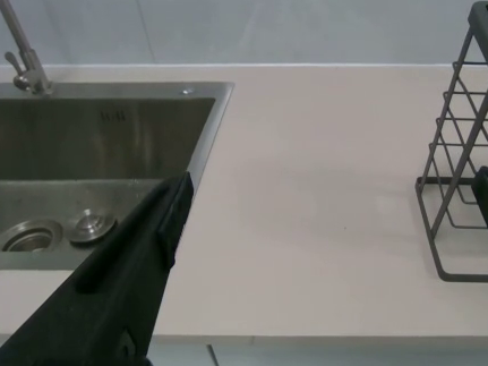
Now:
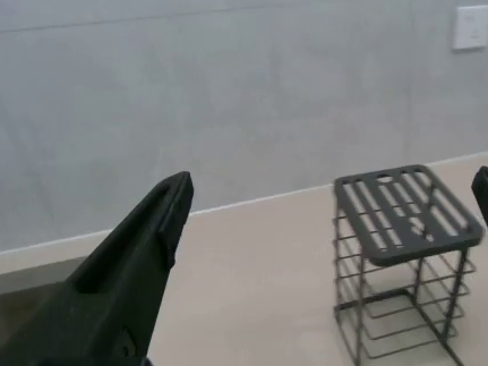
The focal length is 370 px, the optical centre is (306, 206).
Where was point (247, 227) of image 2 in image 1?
[339, 86]
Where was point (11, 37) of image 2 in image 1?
out of view
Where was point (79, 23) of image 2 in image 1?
out of view
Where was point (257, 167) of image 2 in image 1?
[364, 21]
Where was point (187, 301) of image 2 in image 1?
[264, 140]
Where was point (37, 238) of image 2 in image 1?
[133, 57]
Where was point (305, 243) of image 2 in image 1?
[399, 113]
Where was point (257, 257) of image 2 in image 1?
[344, 116]
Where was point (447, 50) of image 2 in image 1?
out of view
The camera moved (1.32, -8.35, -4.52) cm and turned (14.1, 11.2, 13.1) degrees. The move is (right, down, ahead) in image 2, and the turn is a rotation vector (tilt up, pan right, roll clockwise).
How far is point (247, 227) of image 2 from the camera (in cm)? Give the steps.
Same point in image 1: (339, 86)
Lens distortion: small
Without the rotation = (339, 86) rotated by (-14.1, -11.2, -13.1) degrees = (250, 184)
Disparity in y = 184 − 227 = -43 px
Pixels from centre = 184 − 206 = -22 px
Depth = (focal length × move down − pixels from centre × move ahead) / disparity = (370 × (-8.35) − (-22) × (-4.52)) / (-43) = (-3089.5 − 99.44) / (-43) = -3188.94 / (-43) = 74.2 cm
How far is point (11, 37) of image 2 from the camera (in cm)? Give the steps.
Same point in image 1: out of view, so can't triangulate
Estimated depth ≈ 57.3 cm
